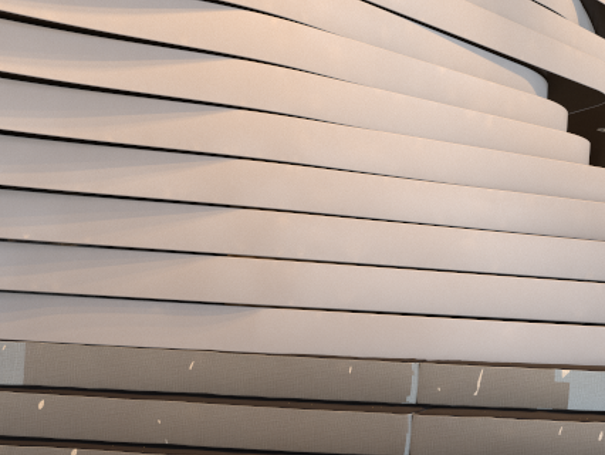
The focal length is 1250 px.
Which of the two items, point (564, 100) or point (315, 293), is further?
point (564, 100)

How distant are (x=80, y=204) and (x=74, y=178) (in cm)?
10

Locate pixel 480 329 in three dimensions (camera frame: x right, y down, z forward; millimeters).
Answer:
(701, 399, 4872)

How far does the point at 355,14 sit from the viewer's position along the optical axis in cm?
513

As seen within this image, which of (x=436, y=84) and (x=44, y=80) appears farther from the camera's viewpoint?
(x=436, y=84)

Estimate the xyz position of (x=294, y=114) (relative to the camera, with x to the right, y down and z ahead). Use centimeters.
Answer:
(-3, -42, 479)

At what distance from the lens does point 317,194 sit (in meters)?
4.79

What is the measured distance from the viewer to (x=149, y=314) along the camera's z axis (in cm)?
464

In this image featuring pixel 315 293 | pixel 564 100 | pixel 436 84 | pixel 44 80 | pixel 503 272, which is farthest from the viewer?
pixel 564 100

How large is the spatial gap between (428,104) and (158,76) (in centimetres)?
129

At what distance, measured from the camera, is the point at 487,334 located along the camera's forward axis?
488cm

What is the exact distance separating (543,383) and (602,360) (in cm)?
42

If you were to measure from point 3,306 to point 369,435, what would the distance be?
139 centimetres

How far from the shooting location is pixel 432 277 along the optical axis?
492 cm

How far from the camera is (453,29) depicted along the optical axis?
18.7 feet

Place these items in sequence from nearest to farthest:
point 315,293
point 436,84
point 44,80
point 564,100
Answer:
point 44,80
point 315,293
point 436,84
point 564,100

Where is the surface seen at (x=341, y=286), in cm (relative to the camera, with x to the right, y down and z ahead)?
(15, 23, 478)

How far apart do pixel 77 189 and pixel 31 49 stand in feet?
1.68

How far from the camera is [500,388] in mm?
4740

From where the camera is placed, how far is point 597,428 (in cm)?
460

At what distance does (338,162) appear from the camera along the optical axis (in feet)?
16.0

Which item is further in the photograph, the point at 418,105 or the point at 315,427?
the point at 418,105

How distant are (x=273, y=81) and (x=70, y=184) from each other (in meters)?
0.84
